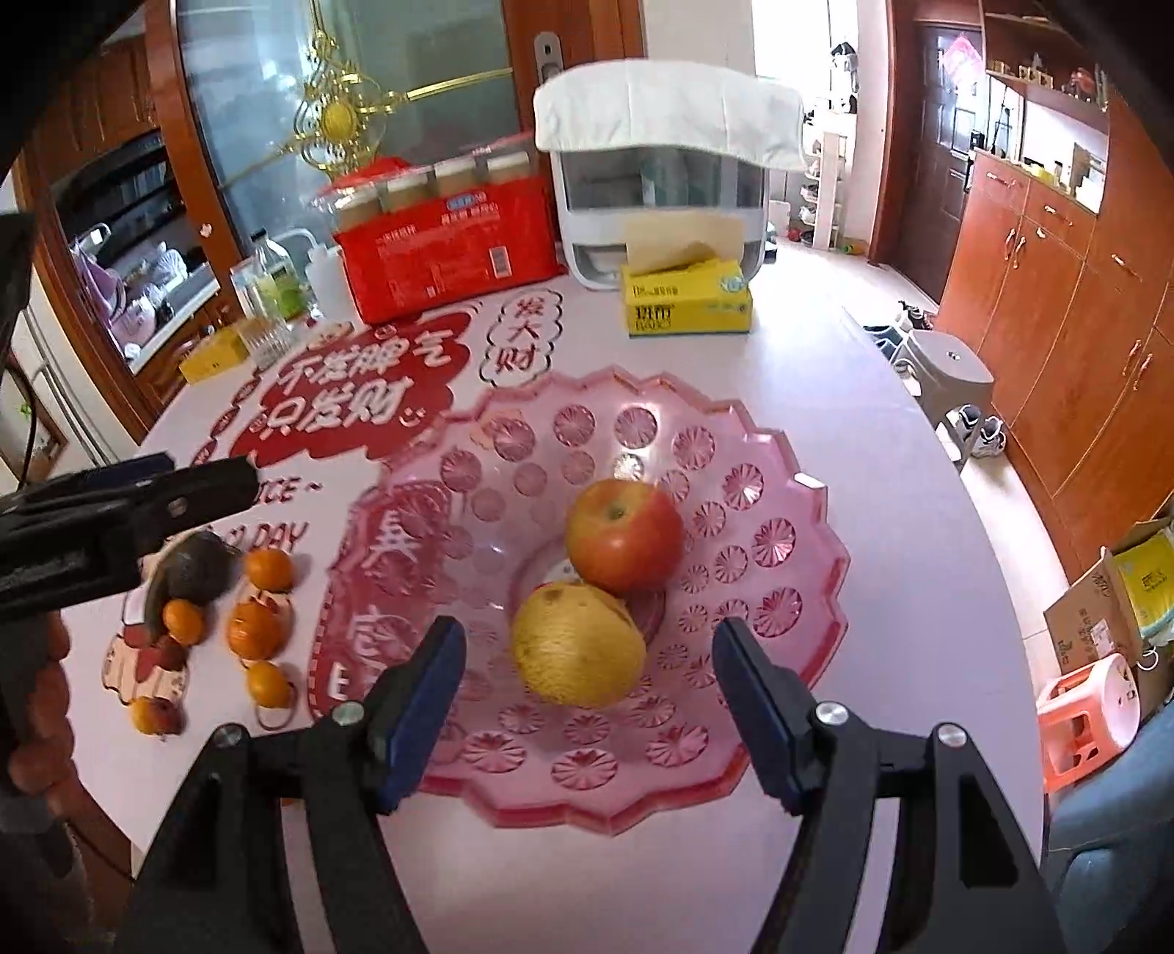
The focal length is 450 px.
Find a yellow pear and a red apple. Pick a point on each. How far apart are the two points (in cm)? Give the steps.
Yellow pear: pixel (578, 646), depth ≈ 19.1 cm
Red apple: pixel (624, 536), depth ≈ 23.1 cm
Offset across the image ≈ 5.1 cm
Depth offset = 23.1 - 19.1 = 4.0 cm
Total distance = √(offset across the image² + depth offset²) = √(5.1² + 4.0²) = 6.5 cm
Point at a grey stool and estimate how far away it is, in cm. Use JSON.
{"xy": [947, 375], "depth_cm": 87.4}
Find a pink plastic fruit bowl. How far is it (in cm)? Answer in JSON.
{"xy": [749, 485], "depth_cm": 26.0}
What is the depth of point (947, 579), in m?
0.248
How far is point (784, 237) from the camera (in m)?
2.501
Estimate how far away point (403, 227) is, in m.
0.457
